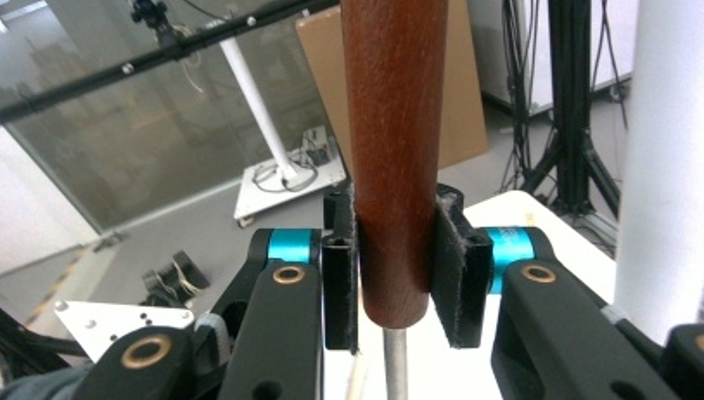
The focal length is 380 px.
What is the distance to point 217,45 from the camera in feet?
7.41

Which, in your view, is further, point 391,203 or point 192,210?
point 192,210

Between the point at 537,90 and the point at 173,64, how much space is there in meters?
2.05

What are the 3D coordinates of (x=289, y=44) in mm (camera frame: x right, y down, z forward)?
(-373, -933, 2247)

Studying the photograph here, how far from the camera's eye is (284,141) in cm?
252.5

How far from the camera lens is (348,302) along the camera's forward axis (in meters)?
0.08

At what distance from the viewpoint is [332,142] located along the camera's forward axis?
2384 millimetres

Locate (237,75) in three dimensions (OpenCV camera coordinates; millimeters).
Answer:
(-606, -661, 1989)

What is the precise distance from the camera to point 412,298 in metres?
0.10

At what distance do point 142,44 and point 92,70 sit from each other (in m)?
0.34

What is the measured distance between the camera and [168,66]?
7.464 feet

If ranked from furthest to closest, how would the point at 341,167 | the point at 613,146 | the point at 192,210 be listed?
1. the point at 192,210
2. the point at 341,167
3. the point at 613,146

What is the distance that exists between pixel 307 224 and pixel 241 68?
88.5cm

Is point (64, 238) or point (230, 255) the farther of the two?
point (64, 238)

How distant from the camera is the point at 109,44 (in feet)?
7.03

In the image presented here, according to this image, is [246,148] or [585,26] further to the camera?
[246,148]

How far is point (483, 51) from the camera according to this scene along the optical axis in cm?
212.3

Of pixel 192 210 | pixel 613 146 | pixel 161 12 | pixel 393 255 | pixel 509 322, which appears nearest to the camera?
pixel 509 322

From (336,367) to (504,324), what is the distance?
42.2 centimetres

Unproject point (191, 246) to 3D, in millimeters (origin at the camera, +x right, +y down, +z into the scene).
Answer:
(-924, 269, 2154)

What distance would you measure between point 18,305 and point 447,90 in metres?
2.77

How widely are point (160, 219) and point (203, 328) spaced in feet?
9.43

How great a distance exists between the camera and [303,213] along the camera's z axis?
2.02 meters
